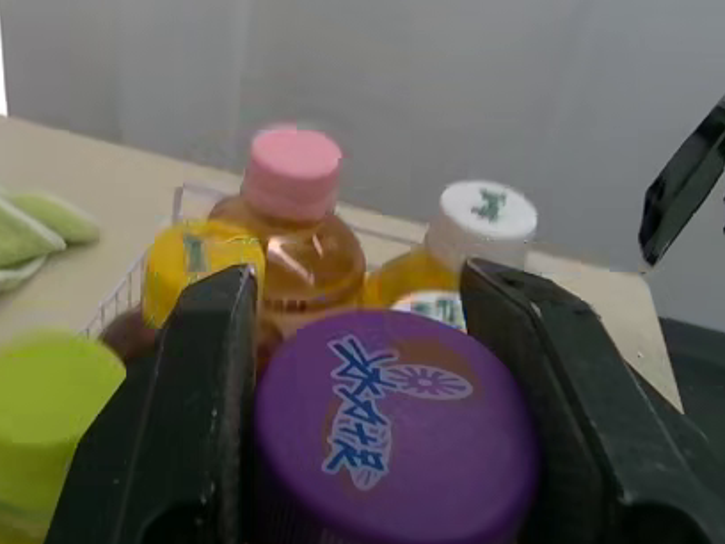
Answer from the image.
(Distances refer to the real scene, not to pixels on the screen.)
est. distance point column 663, row 246 to point column 54, row 22 - 83.0 centimetres
point column 478, row 253 distance to camera - 20.1 centimetres
point column 597, row 363 to point column 596, row 452 straight line - 1.2 centimetres
point column 478, row 253 ↔ point column 590, row 331 distance - 12.4 centimetres
point column 596, row 452 observed depth - 6.4 centimetres
